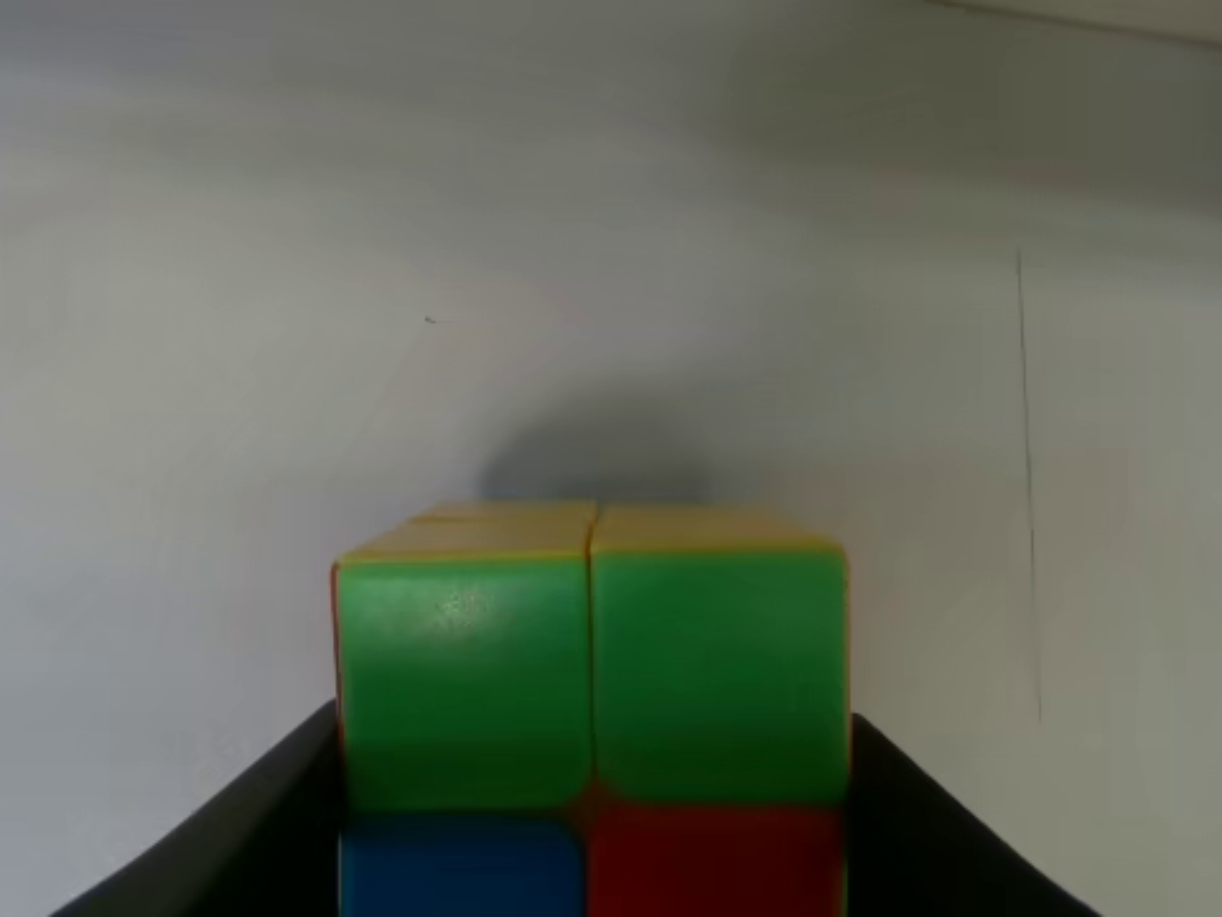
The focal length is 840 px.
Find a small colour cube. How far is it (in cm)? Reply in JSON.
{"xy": [426, 867], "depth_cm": 8.5}
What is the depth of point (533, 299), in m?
0.171
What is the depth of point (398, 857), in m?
0.086
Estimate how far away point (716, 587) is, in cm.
8.3
